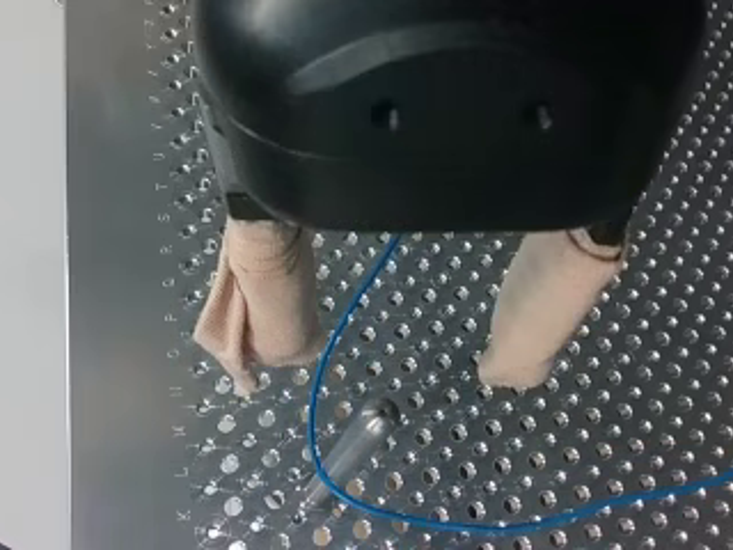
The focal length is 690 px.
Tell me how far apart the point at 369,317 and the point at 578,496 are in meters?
0.147

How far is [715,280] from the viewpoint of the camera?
1.460 feet

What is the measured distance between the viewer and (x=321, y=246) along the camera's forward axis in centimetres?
40.1

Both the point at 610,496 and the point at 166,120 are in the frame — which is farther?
the point at 166,120

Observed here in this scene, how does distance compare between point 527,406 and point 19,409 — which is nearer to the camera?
point 19,409

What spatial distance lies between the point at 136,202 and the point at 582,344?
0.879ft

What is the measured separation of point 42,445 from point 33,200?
136 millimetres

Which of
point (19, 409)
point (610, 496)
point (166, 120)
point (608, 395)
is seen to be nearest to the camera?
point (19, 409)

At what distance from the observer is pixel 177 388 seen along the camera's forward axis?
0.350 meters

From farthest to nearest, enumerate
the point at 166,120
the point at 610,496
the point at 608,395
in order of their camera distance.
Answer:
1. the point at 166,120
2. the point at 608,395
3. the point at 610,496

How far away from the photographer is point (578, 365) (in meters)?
0.398

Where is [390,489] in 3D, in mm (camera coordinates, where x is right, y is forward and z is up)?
(12, 347, -108)

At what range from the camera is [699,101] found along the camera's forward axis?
51.5 cm

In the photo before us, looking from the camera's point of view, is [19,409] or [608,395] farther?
[608,395]

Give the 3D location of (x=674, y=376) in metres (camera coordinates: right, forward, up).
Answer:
(0.181, 0.408, -0.060)

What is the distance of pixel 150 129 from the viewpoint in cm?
41.5

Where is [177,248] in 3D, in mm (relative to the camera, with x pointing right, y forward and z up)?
(-104, 385, 14)

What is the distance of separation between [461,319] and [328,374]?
0.084 metres

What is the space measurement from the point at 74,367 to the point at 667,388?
325 mm

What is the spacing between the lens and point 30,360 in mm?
346

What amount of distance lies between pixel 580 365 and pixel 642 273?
3.22 inches

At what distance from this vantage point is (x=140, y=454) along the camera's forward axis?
333mm

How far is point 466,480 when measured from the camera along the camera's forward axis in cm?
35.7
